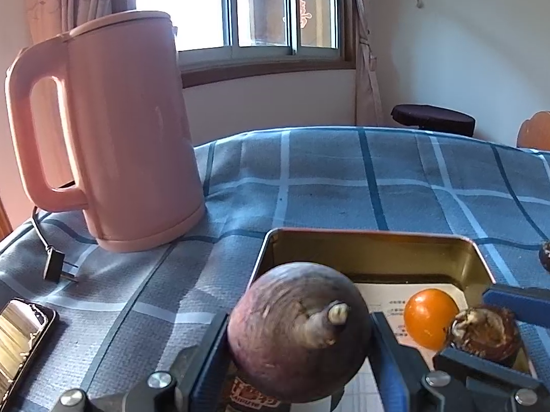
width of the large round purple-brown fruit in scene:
4 centimeters
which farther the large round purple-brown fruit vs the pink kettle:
the pink kettle
